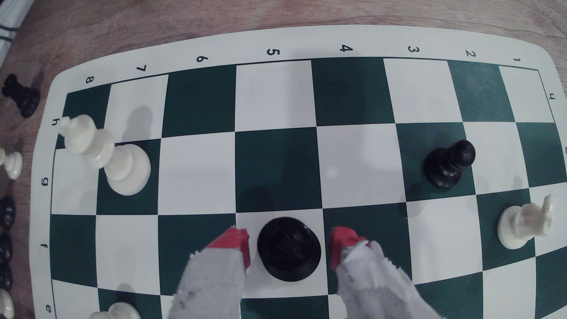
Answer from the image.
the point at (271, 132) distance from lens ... 16.3 centimeters.
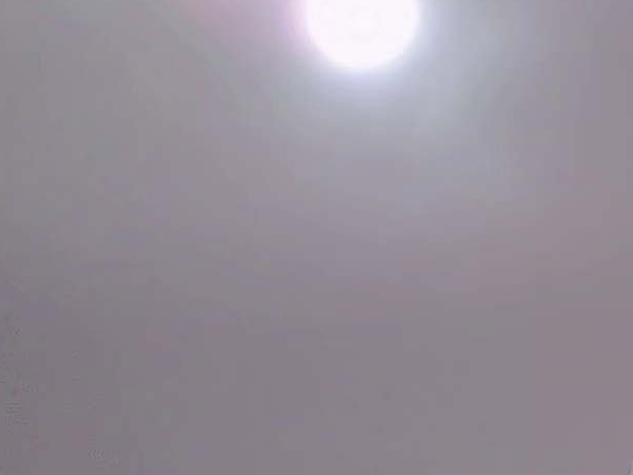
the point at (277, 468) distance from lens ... 174.0 centimeters.
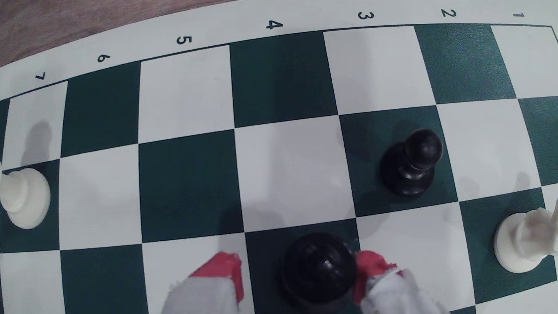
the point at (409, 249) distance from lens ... 14.1 centimeters.
